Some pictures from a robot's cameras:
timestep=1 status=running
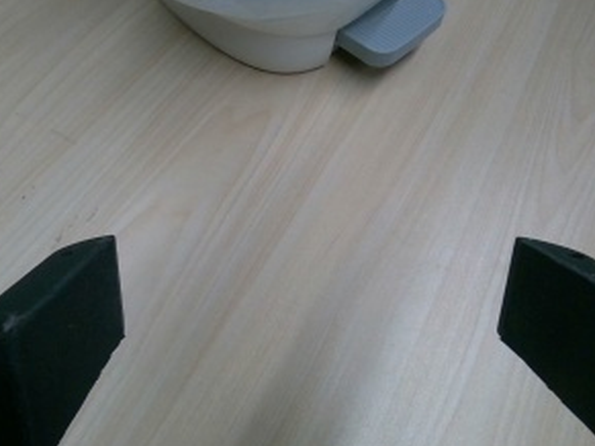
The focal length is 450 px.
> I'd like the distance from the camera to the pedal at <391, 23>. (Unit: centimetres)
26.5
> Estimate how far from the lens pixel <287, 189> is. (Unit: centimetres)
24.4
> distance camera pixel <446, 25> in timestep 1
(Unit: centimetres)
31.2
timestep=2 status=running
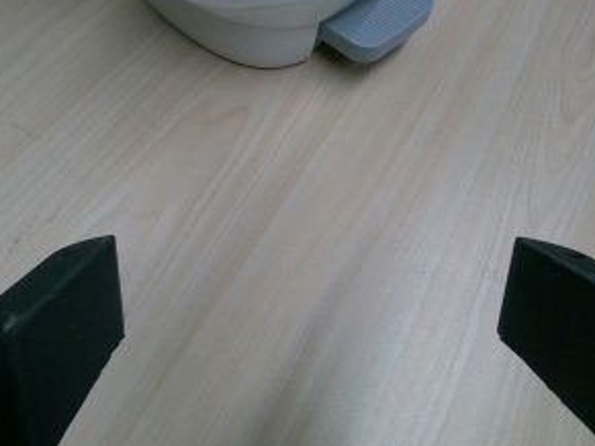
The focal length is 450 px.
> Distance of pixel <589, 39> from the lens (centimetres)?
30.9
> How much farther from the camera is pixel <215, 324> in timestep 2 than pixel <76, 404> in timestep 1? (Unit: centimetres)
12.0
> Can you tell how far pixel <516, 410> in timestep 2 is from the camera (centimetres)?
19.4
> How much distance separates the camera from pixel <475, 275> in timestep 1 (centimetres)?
23.1
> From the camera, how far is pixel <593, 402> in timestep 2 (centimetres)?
6.4
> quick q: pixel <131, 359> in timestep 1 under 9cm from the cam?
No.
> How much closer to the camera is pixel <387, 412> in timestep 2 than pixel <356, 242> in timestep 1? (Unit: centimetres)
4.6
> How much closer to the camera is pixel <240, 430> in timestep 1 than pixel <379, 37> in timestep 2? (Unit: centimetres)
5.6
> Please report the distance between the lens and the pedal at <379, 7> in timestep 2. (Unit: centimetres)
25.6
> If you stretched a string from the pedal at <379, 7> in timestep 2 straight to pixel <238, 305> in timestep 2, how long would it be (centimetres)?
18.5
